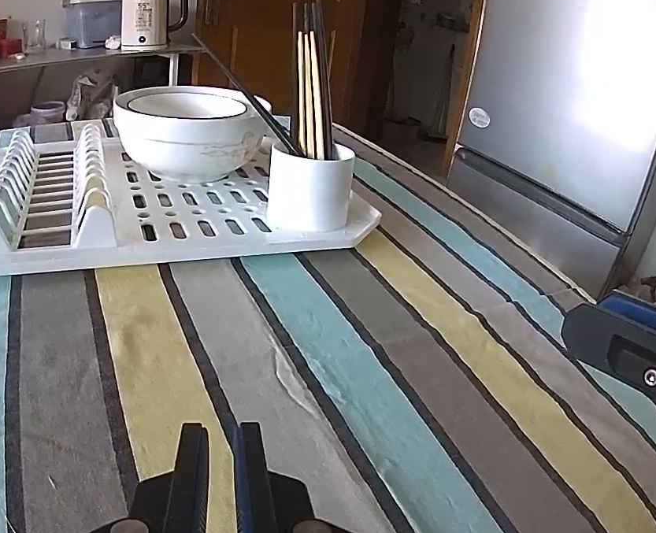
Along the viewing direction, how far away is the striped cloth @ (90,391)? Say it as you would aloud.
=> two hundred fourteen millimetres
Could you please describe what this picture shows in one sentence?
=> A robot gripper is held over a table with a striped cloth, where a white dish rack holds bowls and a cup of chopsticks, with a refrigerator in the background.
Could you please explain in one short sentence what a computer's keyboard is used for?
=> A keyboard is used to type text and enter commands into a computer.
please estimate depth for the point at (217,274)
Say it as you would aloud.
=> three hundred twenty-nine millimetres
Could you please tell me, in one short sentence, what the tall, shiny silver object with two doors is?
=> It is a refrigerator.
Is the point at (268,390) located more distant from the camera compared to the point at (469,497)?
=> yep
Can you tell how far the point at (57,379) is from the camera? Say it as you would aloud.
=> two hundred fourteen millimetres
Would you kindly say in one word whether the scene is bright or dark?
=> Bright
